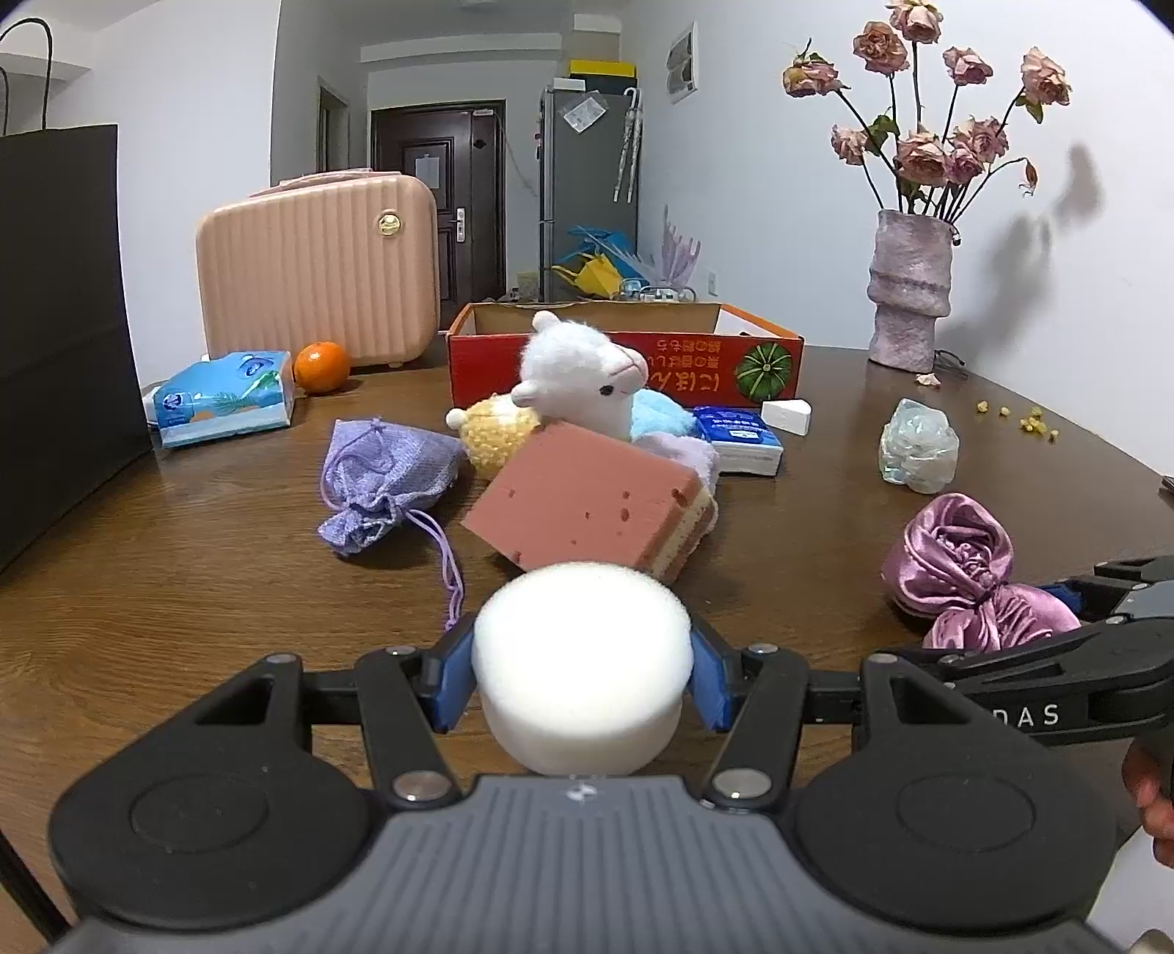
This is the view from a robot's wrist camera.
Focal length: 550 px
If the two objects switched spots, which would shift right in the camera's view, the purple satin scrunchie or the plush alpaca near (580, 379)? the plush alpaca
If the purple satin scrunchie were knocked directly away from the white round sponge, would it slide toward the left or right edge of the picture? right
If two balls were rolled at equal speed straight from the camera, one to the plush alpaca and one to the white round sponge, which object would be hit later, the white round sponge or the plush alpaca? the plush alpaca
